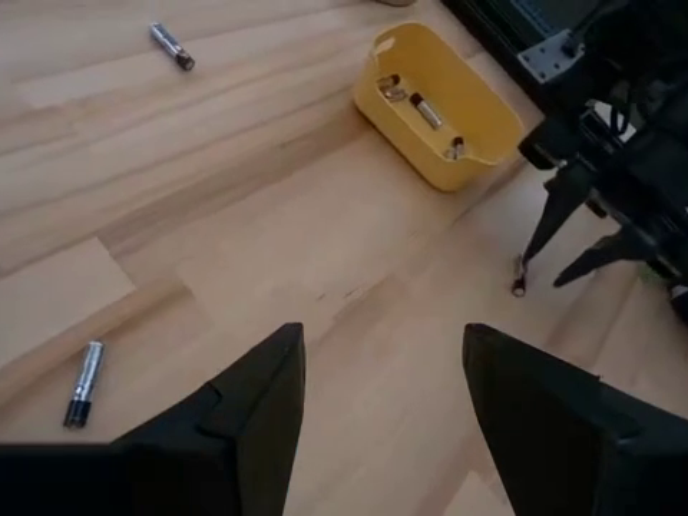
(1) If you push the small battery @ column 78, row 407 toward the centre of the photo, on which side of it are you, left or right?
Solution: Left
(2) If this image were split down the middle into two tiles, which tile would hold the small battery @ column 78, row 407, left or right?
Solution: Left
